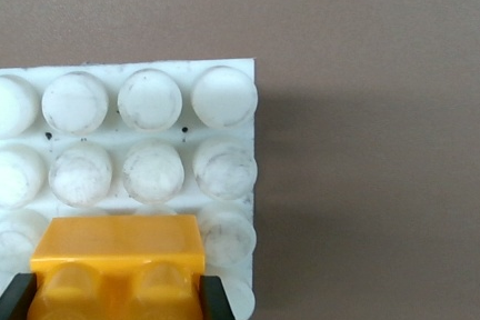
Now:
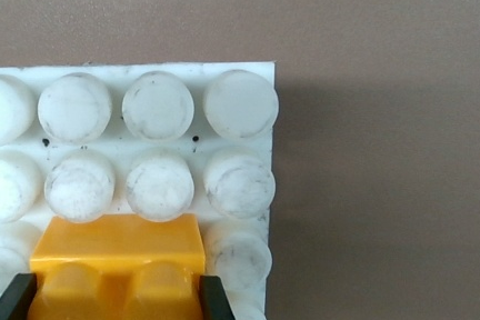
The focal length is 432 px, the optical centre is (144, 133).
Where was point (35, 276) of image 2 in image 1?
on the gripper
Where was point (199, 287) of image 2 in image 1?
on the gripper
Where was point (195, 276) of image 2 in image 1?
on the gripper
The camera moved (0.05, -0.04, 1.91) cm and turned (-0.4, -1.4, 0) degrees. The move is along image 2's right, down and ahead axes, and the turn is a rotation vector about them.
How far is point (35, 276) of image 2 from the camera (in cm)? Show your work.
In image 1: it moves with the camera, so can't triangulate
Depth ≈ 15.4 cm
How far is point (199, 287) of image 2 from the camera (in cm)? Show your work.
In image 1: it moves with the camera, so can't triangulate
Depth ≈ 14.6 cm
